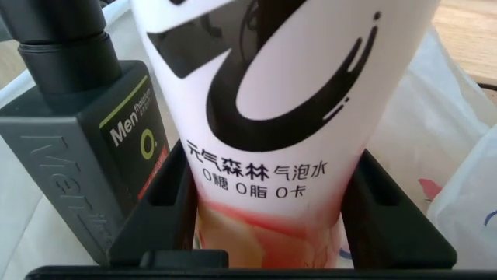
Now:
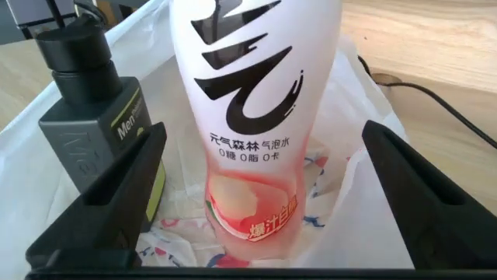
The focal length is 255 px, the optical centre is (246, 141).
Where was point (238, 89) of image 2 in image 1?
moved
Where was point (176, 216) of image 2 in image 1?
hidden
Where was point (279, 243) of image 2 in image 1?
out of view
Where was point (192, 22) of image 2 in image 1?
out of view
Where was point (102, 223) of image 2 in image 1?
on the gripper
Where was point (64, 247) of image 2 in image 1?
on the gripper
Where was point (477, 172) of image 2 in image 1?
out of view
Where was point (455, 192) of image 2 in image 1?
on the gripper
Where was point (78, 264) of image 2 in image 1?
on the gripper
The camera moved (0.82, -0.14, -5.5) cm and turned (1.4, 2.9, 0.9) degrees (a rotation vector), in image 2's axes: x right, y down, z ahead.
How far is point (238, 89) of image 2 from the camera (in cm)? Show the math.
Match in image 1: it moved, so can't triangulate
Estimated depth ≈ 9.0 cm
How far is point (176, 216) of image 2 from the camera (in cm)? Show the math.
Match in image 1: hidden, so can't triangulate
Estimated depth ≈ 20.7 cm
